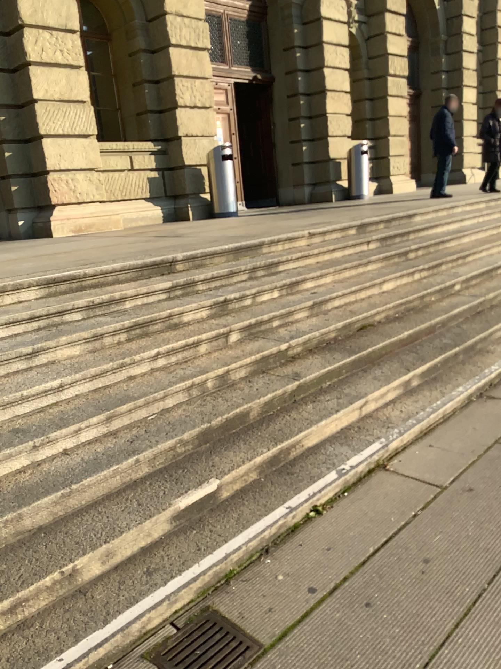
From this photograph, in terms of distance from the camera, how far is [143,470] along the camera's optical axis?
2666 millimetres

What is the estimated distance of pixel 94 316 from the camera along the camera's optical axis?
3.68 m

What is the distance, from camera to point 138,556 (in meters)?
2.30

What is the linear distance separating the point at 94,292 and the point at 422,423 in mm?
2417

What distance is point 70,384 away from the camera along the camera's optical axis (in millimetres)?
3061

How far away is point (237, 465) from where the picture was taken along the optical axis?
2.79 metres

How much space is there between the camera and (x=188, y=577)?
217cm

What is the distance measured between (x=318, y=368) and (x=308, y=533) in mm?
1356

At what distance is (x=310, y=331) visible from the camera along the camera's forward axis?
413cm

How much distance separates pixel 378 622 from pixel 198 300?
2704 mm

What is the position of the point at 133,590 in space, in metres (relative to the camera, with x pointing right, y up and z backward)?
(-0.45, -1.01, -2.11)

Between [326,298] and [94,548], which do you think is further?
[326,298]

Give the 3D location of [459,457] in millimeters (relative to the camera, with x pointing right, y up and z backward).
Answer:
(1196, -740, -3131)

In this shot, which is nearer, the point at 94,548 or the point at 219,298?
the point at 94,548

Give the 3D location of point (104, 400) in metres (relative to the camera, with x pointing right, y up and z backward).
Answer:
(-0.79, -0.40, -3.01)

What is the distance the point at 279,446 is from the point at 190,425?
0.49 meters

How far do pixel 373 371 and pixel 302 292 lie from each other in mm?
1187

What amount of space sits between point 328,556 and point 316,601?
0.27 metres

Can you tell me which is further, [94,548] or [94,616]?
[94,548]

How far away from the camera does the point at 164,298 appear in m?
4.15

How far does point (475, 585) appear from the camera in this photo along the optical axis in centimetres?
213

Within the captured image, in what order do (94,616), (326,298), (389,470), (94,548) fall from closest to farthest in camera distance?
1. (94,616)
2. (94,548)
3. (389,470)
4. (326,298)

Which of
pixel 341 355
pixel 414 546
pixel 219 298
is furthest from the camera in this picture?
pixel 219 298
